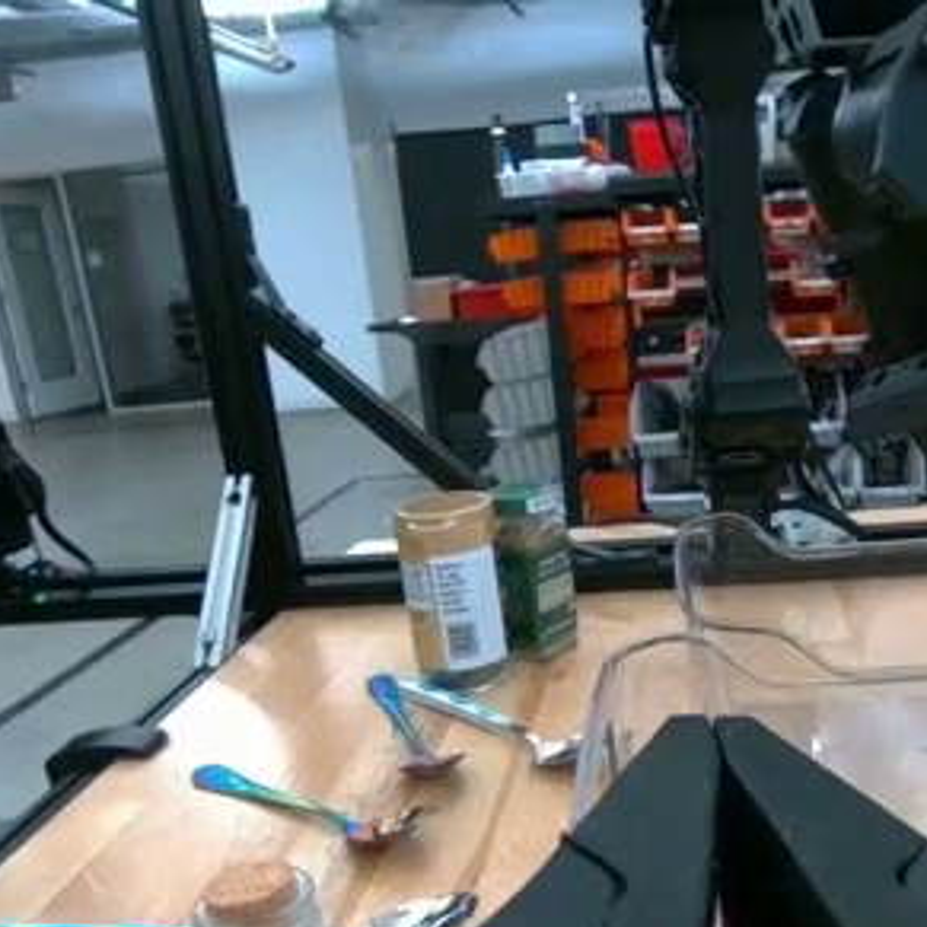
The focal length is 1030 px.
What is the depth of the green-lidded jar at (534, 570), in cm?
64.3
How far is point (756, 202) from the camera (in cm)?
69.2
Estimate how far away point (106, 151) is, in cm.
486.3
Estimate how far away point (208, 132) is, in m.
0.693
